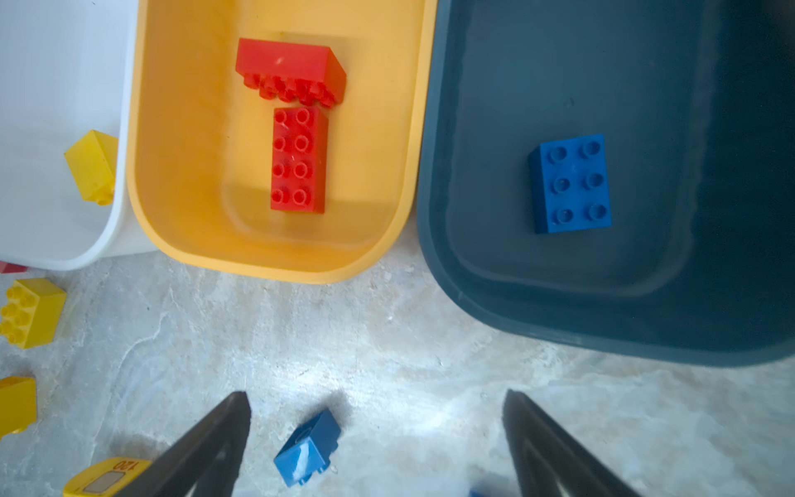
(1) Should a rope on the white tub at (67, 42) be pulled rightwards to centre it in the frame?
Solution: yes
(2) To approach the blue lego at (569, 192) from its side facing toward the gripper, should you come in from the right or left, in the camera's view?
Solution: left
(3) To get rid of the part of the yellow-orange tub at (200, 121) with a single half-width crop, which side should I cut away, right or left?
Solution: left
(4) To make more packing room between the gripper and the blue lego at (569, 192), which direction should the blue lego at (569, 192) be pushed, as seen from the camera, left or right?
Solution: right
